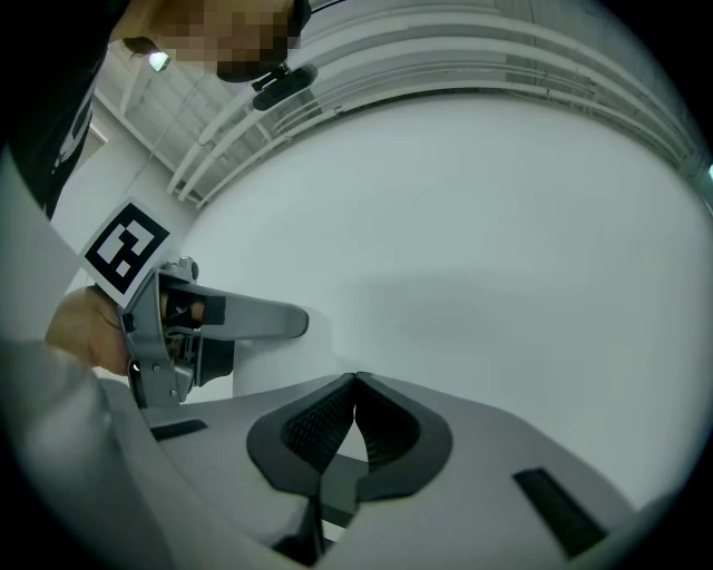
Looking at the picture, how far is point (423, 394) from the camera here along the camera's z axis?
7.2 centimetres

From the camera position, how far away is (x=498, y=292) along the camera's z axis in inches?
6.89

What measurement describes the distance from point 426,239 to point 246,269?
433 millimetres

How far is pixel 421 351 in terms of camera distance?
183 mm

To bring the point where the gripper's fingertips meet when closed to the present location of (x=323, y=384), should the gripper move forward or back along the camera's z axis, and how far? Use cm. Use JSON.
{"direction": "back", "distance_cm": 2.1}

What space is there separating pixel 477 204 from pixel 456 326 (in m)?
0.216

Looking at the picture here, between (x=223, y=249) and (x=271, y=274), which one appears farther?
(x=223, y=249)

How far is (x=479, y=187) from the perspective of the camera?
25.0cm

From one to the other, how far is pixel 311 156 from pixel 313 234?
55.0cm

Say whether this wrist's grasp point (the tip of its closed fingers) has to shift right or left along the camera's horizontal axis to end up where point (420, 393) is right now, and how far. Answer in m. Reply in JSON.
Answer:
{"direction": "right", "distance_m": 0.039}

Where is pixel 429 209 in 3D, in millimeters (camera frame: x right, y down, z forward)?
(126, -130, 268)

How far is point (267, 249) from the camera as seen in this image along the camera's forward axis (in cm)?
40.3

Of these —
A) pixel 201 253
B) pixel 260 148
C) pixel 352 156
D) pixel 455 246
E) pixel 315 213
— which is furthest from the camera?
pixel 260 148

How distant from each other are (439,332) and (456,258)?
105mm

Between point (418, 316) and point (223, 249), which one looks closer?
point (418, 316)

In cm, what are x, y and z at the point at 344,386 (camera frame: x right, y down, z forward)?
(-0.7, 6.0, 8.9)

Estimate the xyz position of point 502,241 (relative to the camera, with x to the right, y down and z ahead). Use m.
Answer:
(0.212, -0.063, 0.197)

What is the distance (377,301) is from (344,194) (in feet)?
0.955

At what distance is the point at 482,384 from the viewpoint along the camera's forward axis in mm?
142

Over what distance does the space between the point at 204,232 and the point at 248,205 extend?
22.02 inches

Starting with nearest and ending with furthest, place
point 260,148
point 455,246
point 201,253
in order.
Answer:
point 455,246
point 201,253
point 260,148

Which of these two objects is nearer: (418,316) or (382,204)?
(418,316)

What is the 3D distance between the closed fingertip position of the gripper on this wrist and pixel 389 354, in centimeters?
10.4

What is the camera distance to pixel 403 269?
237 millimetres

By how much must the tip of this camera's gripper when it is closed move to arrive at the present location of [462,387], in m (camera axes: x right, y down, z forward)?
(0.122, 0.060, 0.042)

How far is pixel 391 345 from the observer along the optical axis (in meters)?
0.198

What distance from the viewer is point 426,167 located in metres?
0.324
